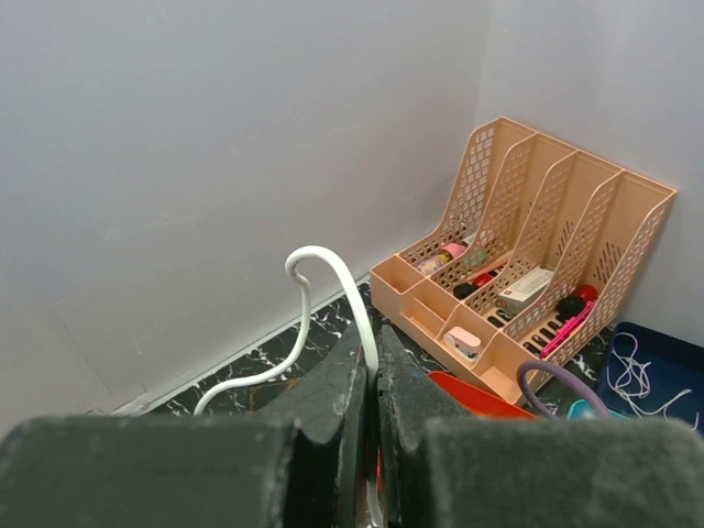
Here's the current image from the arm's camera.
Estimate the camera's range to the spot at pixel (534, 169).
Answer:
839 millimeters.
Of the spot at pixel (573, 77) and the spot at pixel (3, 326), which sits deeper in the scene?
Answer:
The spot at pixel (573, 77).
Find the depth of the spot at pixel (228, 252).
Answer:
743 millimeters.
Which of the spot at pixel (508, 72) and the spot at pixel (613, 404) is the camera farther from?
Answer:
The spot at pixel (508, 72).
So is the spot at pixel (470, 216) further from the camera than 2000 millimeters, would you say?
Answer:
No.
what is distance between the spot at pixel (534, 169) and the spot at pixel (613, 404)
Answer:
415 millimeters.
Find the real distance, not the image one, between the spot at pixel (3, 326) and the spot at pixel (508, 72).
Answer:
841 millimeters.
